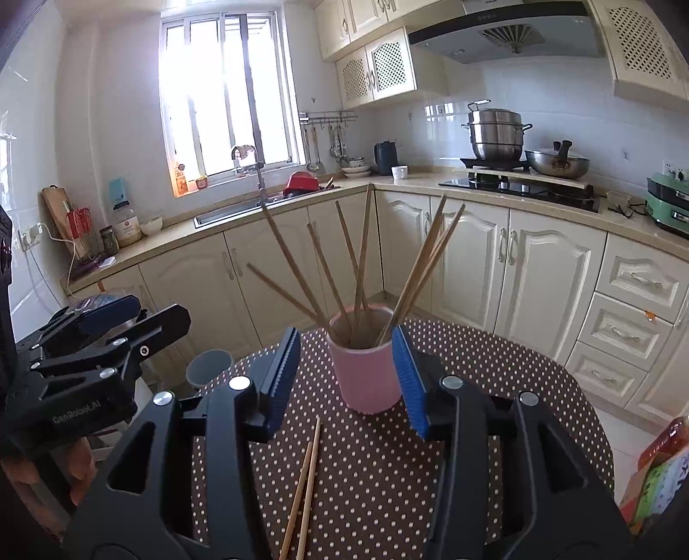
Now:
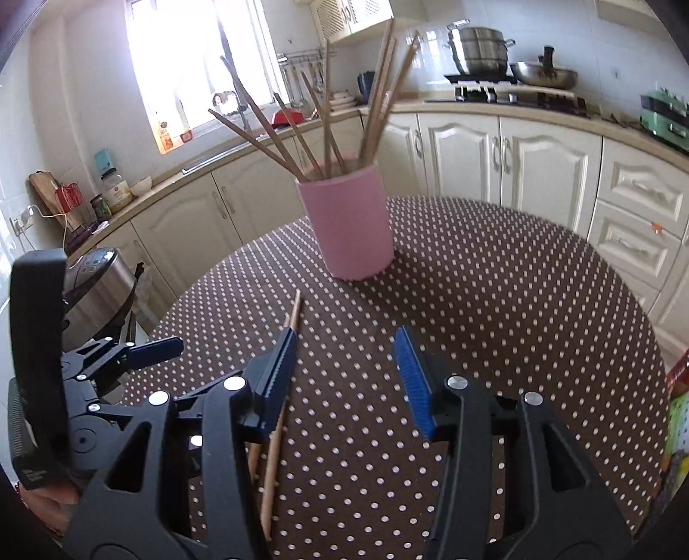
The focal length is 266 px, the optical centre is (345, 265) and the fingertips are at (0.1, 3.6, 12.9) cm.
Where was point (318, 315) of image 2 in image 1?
[335, 445]
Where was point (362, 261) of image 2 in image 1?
[375, 398]
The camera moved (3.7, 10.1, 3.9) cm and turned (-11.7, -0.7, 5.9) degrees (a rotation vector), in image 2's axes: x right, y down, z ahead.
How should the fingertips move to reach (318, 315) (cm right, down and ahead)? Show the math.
Match in image 1: (335, 445)
Lens distortion: too large to triangulate
Depth by eye: about 25.1 cm
Right of the camera = (x - centre x) * depth / focal length = (318 - 345) * 25.1 / 266 = -2.5 cm
Down from the camera = (y - centre y) * depth / focal length = (315 - 265) * 25.1 / 266 = 4.7 cm
From the fingertips = (right, down, depth) - fingertips = (-2.5, 4.7, 25.1) - (0.1, 3.6, 12.9) = (-2.6, 1.1, 12.2) cm
Between the fingers? no
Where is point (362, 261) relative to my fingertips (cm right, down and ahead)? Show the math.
Match in image 1: (375, 398)
Lens distortion: too large to triangulate
Depth by eye: about 26.3 cm
Right of the camera = (x - centre x) * depth / focal length = (362 - 345) * 26.3 / 266 = 1.7 cm
Down from the camera = (y - centre y) * depth / focal length = (261 - 265) * 26.3 / 266 = -0.4 cm
From the fingertips = (right, down, depth) - fingertips = (1.7, -0.4, 26.3) - (0.1, 3.6, 12.9) = (1.6, -4.0, 13.4) cm
Between the fingers? no
